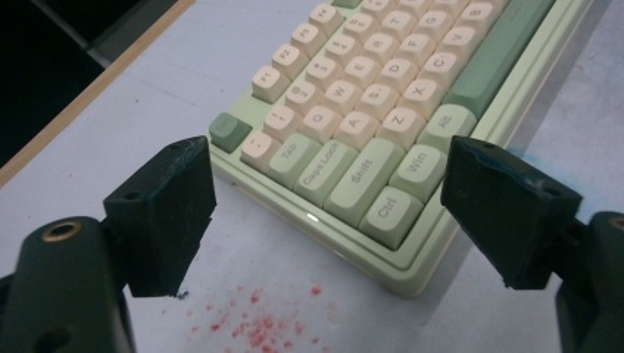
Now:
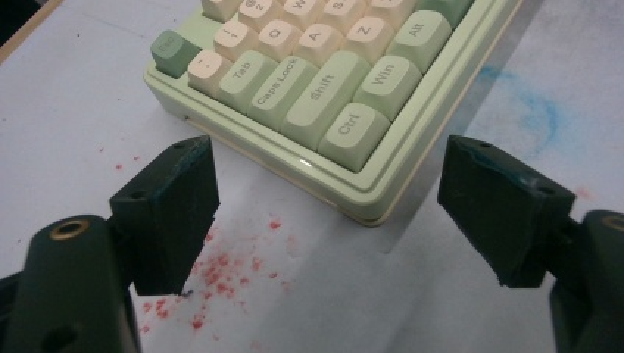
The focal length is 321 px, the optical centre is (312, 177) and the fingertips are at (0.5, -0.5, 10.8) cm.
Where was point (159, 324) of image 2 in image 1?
out of view
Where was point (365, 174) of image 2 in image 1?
[402, 253]
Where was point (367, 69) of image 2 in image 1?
[401, 156]
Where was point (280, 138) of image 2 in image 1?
[323, 215]
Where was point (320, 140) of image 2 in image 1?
[360, 220]
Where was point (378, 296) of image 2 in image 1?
out of view
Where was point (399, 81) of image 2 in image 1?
[431, 170]
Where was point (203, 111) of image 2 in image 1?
[254, 184]
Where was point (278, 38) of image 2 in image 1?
[321, 123]
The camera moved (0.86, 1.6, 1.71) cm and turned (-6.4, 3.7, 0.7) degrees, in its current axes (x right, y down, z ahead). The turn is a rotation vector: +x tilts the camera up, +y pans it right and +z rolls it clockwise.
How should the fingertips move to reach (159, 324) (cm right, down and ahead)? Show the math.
In image 1: out of view, so can't triangulate
Depth: about 13.4 cm
Right of the camera = (x - centre x) * depth / focal length = (159 - 312) * 13.4 / 321 = -6.4 cm
Down from the camera = (y - centre y) * depth / focal length = (324 - 177) * 13.4 / 321 = 6.1 cm
Offset = (right, down, depth) - fingertips = (-6.4, 6.1, 13.4) - (0.5, -0.5, 10.8) = (-6.9, 6.6, 2.6) cm
Between the fingers? no
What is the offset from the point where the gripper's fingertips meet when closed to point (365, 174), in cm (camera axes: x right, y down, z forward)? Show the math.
In image 1: (402, 253)
Lens distortion: small
With the camera's turn undone = (402, 253) rotated by (6.4, -3.7, -0.7) degrees = (379, 214)
Parallax in y = 214 - 174 = 40 px
Pixels from centre = 214 - 177 = 37 px
Depth = (focal length * move down - pixels from centre * move ahead) / parallax = (321 * 1.6 - 37 * 1.71) / 40 = (513.6 - 63.27) / 40 = 450.33 / 40 = 11.3 cm
Right of the camera = (x - centre x) * depth / focal length = (365 - 312) * 11.3 / 321 = 1.9 cm
Down from the camera = (y - centre y) * depth / focal length = (174 - 177) * 11.3 / 321 = -0.1 cm
Offset = (right, down, depth) - fingertips = (1.9, -0.1, 11.3) - (0.5, -0.5, 10.8) = (1.4, 0.4, 0.5) cm
Between the fingers? yes
